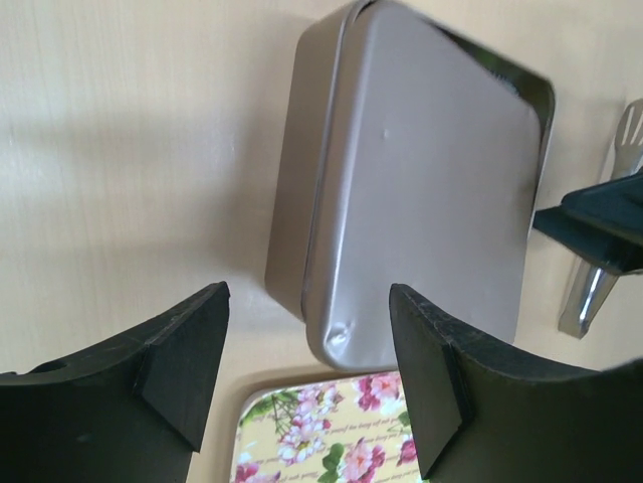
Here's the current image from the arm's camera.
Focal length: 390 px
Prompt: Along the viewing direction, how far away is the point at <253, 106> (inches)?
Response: 9in

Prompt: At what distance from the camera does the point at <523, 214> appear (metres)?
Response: 0.27m

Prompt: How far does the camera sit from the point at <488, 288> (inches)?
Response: 10in

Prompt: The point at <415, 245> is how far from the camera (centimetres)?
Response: 21cm

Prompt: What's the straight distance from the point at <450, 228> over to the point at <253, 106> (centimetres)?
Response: 14cm

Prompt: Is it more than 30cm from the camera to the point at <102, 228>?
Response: nope

